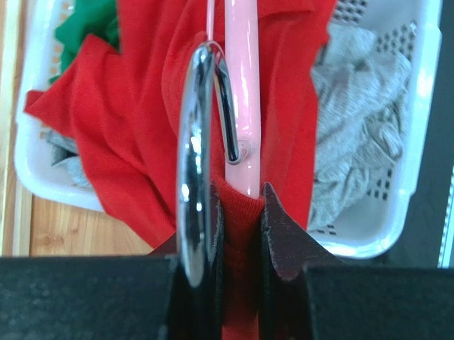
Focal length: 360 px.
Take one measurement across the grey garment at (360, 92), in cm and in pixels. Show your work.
Physical size ≈ 15.7 cm
Endpoints: (358, 200), (362, 29)
Size in pixels = √((362 − 358)² + (200 − 29)²) = 171 px
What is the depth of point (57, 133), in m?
0.33
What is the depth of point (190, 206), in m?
0.07
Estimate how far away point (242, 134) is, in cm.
11.9
